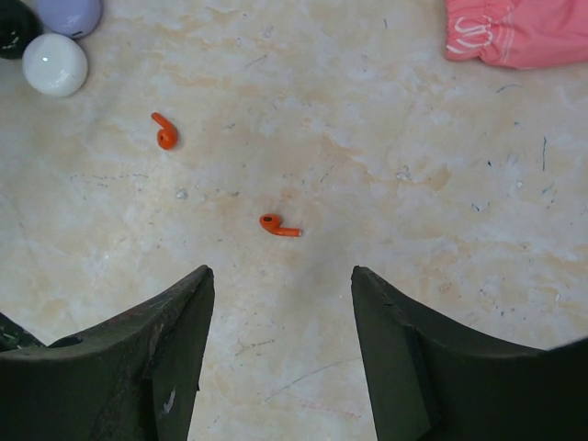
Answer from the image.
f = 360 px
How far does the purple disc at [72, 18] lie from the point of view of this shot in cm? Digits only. 28.0
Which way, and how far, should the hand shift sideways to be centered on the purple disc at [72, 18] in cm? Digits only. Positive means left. +17.0
